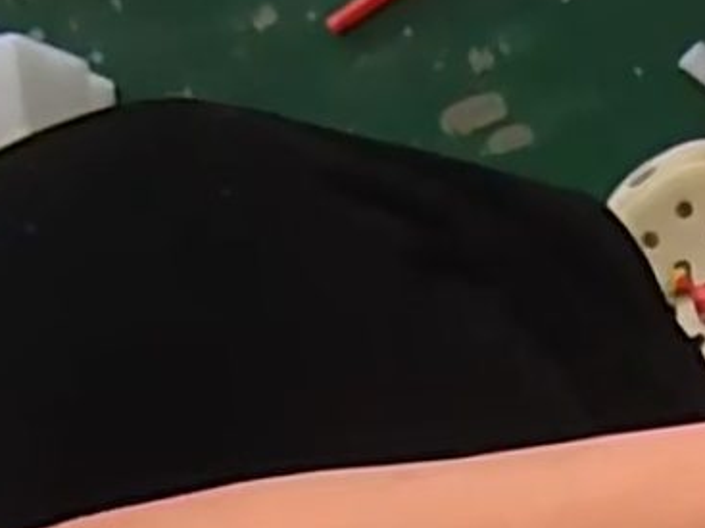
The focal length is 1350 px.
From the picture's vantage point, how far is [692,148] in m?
0.629

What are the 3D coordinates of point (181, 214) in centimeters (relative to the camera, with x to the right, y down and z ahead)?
(-4.4, -1.3, 37.0)

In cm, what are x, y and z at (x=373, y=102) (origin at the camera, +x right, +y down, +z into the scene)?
(1.2, -8.6, 72.6)

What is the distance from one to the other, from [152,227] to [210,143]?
27 millimetres

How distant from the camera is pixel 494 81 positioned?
705 millimetres

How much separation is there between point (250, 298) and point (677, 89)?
0.359 meters

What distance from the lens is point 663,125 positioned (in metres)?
0.673

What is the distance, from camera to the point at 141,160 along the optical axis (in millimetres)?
361

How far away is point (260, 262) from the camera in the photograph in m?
0.388

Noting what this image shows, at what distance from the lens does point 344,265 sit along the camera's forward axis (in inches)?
16.05

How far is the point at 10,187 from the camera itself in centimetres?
34.0

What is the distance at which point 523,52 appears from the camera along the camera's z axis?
0.700m

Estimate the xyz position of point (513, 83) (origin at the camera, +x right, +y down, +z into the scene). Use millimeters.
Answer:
(84, -95, 702)

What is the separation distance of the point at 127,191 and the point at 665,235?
329 millimetres

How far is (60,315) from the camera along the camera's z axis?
0.353m
